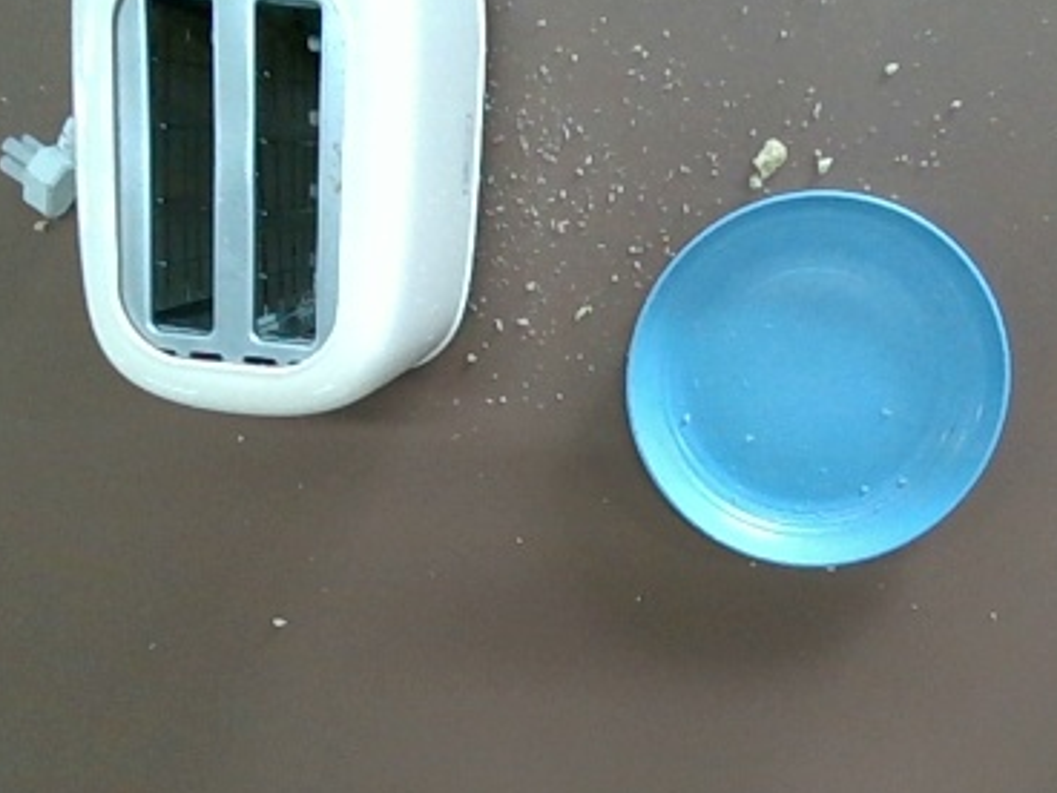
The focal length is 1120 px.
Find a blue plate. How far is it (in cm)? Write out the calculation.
Position in the image: (822, 354)
Opposite edges: (735, 546), (903, 209)
Apparent size = sqrt((903 - 735)^2 + (546 - 209)^2) = 377 px
Real size ≈ 19.4 cm
Distance = focal length * real size / apparent size = 1120 * 19.4 / 377 = 57.6 cm
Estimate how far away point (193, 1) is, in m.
0.423
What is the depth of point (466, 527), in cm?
62.6
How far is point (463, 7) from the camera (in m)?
0.503
